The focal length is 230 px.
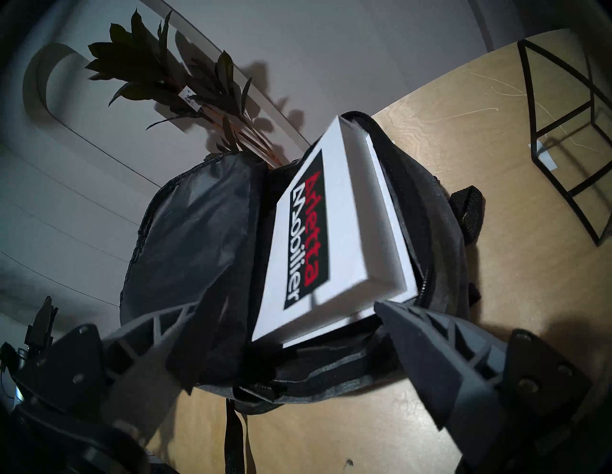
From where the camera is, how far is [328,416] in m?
0.227

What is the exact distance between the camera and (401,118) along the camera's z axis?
14.28 inches

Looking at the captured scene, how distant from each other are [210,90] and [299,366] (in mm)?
1403

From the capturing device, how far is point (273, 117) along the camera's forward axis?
4.712ft

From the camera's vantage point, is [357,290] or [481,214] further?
[481,214]

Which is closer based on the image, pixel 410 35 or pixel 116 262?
pixel 410 35

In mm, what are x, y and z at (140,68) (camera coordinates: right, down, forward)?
(-748, -776, 886)

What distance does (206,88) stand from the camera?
1153 millimetres

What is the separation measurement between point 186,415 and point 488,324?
0.488 metres

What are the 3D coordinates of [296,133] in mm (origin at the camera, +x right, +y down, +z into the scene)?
(-46, -744, 1639)

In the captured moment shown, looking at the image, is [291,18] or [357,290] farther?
[291,18]

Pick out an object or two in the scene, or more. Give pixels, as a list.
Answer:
- black wire rack (562,139)

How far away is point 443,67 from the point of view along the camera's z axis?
112.5 cm

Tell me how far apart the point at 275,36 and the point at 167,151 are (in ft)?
3.869

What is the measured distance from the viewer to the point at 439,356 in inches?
2.60

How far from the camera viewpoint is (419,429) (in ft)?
0.557

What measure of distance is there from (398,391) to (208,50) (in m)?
1.599

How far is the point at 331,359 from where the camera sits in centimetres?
21.0
